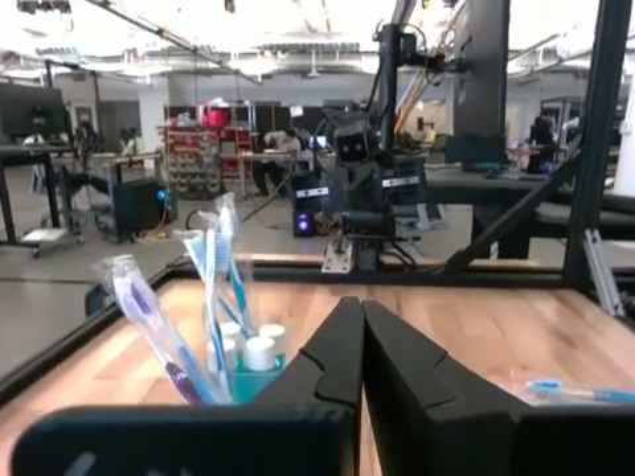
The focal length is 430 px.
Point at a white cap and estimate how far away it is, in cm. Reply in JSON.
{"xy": [259, 355], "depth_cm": 35.1}
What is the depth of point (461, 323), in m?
0.63
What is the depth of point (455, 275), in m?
0.78
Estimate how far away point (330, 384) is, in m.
0.06
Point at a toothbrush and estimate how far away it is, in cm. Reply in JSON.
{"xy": [543, 388], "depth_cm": 46.6}
